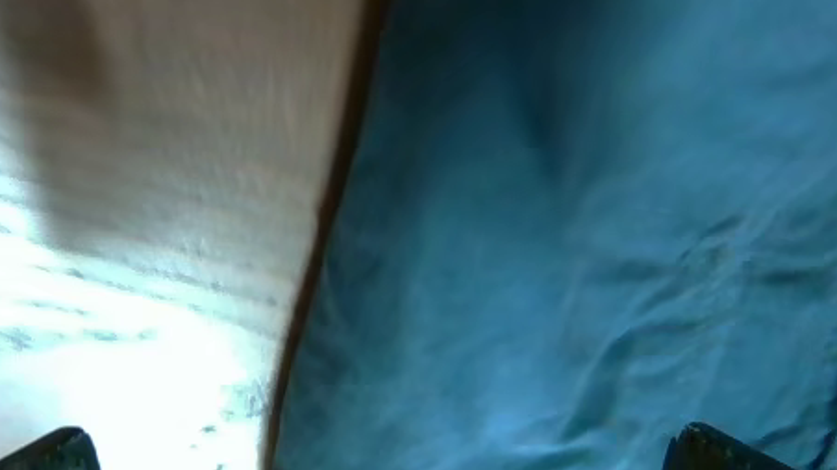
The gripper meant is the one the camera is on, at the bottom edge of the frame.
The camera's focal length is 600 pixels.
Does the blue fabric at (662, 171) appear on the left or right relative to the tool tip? Right.
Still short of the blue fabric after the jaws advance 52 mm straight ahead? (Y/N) Y.
